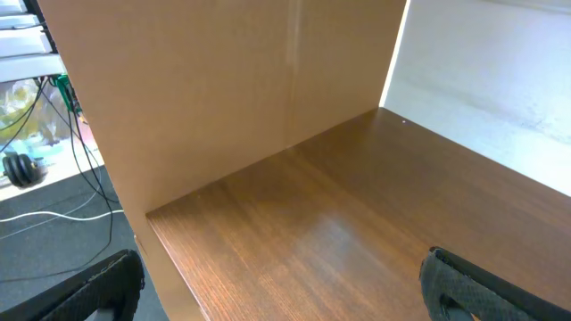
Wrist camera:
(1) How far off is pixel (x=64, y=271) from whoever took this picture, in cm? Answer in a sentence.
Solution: The estimated depth of pixel (x=64, y=271) from the camera is 131.5 centimetres.
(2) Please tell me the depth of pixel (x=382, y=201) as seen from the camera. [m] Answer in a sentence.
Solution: Pixel (x=382, y=201) sits 0.637 metres from the camera.
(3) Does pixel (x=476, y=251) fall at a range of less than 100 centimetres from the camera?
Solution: Yes
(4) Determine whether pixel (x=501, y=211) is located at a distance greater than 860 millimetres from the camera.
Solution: No
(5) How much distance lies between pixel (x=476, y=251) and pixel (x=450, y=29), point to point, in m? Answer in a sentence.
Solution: The vector from pixel (x=476, y=251) to pixel (x=450, y=29) has a length of 0.560 metres.
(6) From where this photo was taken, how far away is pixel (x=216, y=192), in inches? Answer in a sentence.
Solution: The range from the camera to pixel (x=216, y=192) is 24.7 inches.
